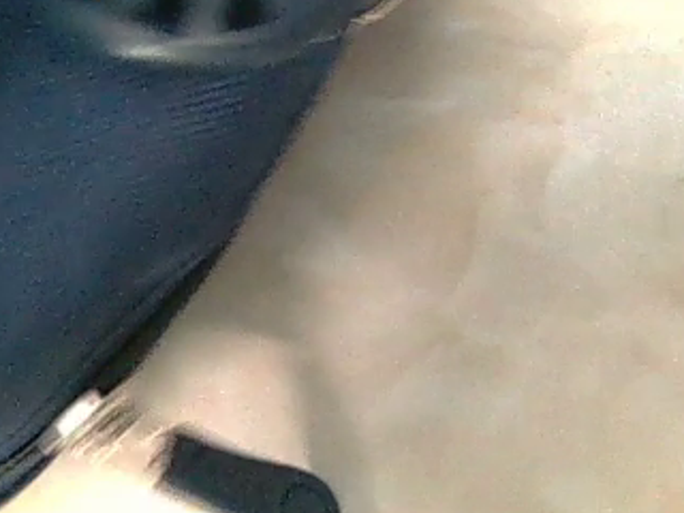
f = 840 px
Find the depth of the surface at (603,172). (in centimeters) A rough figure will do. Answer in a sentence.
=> Along the camera's viewing axis, the surface at (603,172) is 12 cm out.
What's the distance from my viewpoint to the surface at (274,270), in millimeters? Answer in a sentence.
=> Seen from the camera, the surface at (274,270) lies at a depth of 138 mm.
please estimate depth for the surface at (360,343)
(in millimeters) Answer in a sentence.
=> Measured from the camera, the surface at (360,343) is 133 mm away.
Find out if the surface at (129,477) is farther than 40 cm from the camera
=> no
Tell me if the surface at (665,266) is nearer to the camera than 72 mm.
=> no
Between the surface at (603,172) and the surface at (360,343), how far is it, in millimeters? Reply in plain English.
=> Straight-line distance, the surface at (360,343) to the surface at (603,172): 44 mm.
